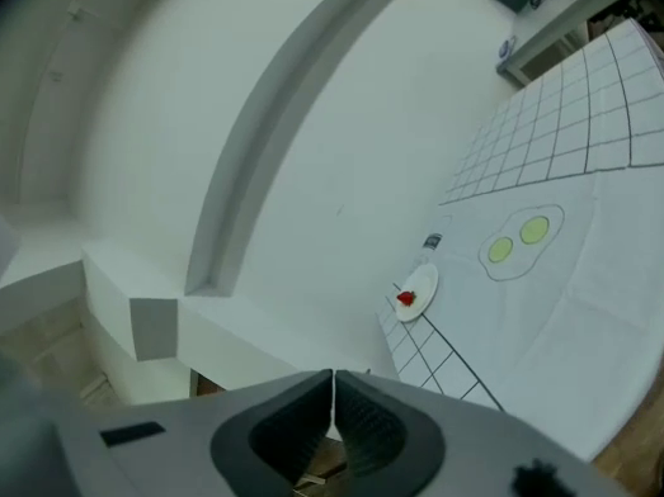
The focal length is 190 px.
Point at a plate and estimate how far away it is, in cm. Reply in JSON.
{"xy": [420, 290], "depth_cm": 45.1}
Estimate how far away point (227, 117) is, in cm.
47.7
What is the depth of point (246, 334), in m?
0.72
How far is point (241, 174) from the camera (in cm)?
63.4
